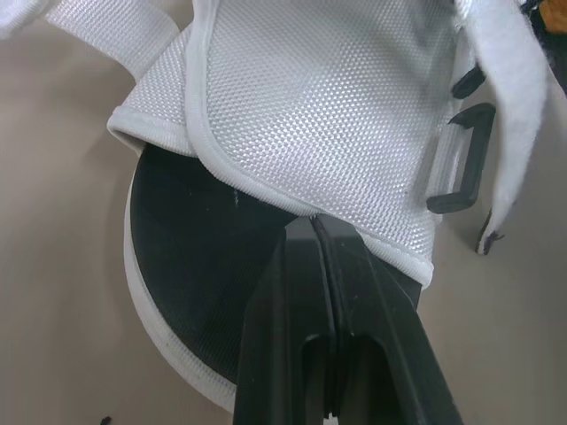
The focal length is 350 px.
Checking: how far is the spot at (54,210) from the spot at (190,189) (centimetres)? 4.9 centimeters.
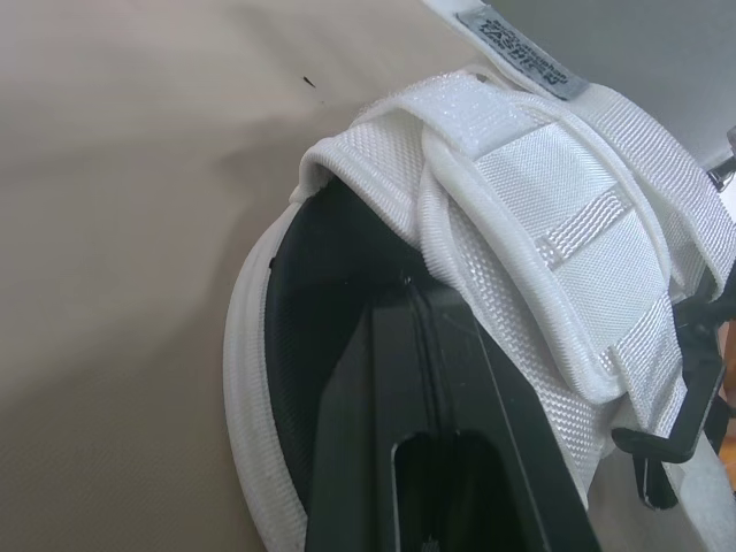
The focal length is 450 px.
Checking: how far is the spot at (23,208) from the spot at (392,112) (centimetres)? 8.1 centimeters.
